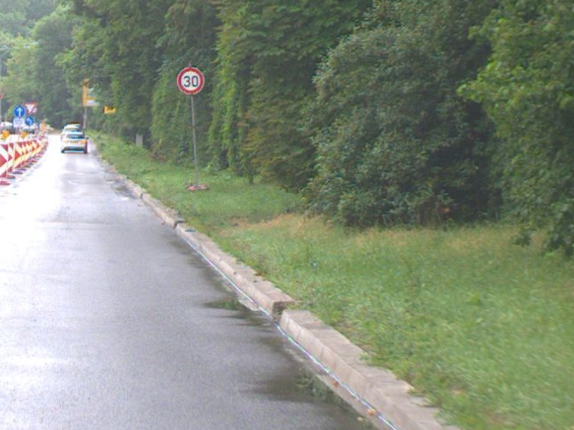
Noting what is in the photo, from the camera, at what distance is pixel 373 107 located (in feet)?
131

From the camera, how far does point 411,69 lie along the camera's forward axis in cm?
3943

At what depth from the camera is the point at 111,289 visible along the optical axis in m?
30.0

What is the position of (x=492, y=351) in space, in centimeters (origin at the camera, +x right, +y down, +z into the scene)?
(117, 77, 1728)

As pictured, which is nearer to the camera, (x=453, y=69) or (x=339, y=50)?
(x=453, y=69)

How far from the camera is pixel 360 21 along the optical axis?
43.9 meters

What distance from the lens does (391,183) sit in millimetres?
39252

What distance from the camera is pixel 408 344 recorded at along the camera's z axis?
18646 mm

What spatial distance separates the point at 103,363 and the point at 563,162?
38.1ft

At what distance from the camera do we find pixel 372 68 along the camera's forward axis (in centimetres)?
3953

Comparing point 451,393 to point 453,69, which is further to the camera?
point 453,69

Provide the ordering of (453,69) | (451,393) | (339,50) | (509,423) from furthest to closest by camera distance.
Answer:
(339,50)
(453,69)
(451,393)
(509,423)

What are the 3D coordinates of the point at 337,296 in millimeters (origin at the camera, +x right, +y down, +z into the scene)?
(437, 708, 26608)

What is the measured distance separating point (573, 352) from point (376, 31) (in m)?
26.9

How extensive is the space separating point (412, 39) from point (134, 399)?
2145cm

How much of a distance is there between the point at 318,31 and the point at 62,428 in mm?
29138

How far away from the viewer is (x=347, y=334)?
22157mm

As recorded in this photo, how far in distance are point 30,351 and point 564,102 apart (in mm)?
8429

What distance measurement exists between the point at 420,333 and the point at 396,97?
66.6ft

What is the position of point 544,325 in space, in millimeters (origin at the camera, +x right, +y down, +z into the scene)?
(1598, 682, 18933)

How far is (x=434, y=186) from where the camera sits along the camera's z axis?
38956 mm

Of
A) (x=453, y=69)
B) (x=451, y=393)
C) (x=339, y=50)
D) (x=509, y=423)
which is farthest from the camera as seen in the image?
(x=339, y=50)
